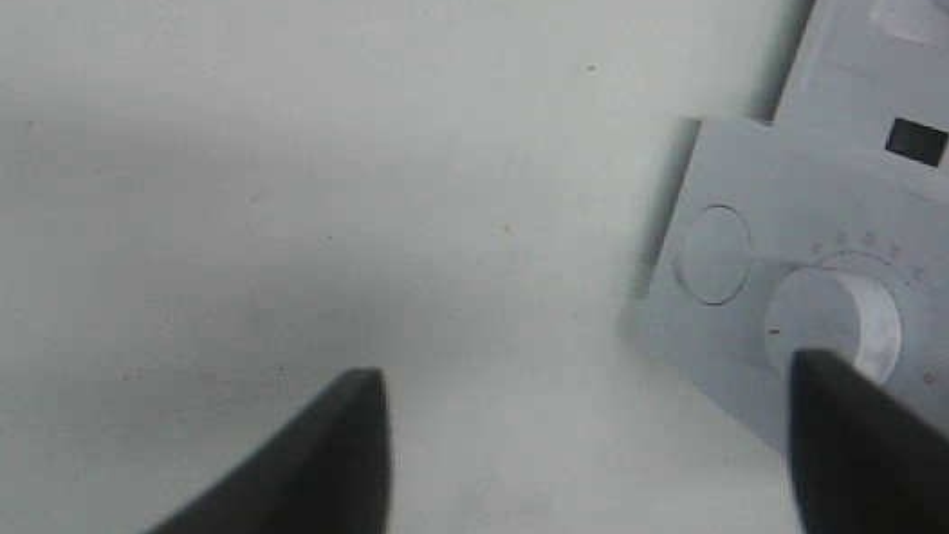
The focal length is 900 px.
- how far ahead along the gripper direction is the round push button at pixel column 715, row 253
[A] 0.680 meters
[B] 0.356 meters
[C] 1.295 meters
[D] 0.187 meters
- [D] 0.187 meters
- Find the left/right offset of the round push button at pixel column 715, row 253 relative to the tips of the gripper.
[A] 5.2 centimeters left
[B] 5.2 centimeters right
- [B] 5.2 centimeters right
